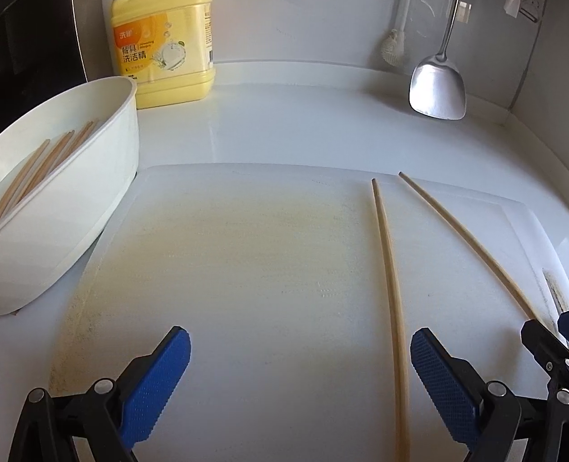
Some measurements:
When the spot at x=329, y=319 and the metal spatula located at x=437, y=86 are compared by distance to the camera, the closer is the spot at x=329, y=319.
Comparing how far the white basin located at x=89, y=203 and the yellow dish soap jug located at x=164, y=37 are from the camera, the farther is the yellow dish soap jug.
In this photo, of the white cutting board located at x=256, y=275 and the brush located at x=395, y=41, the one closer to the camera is the white cutting board.
